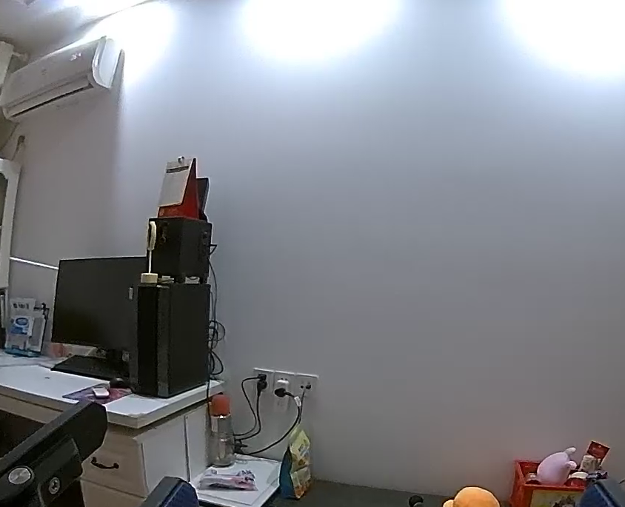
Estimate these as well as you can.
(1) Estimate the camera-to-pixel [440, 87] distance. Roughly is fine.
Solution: 1.5m.
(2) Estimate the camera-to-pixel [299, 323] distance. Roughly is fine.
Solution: 1.6m.
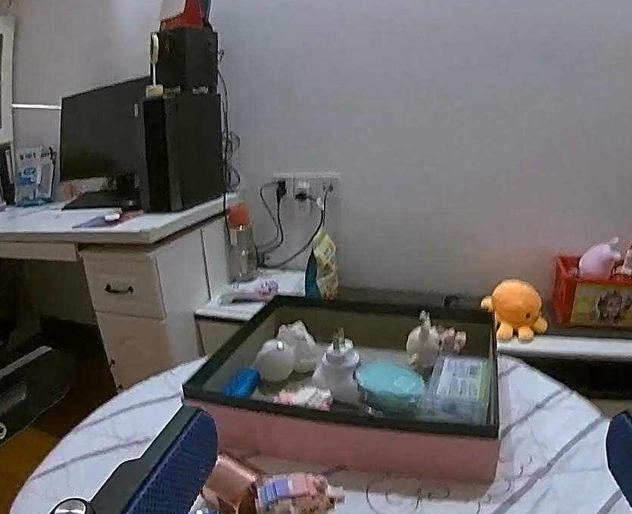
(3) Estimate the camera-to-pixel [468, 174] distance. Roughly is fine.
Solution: 1.4m.
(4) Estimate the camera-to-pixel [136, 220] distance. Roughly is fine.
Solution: 1.3m.
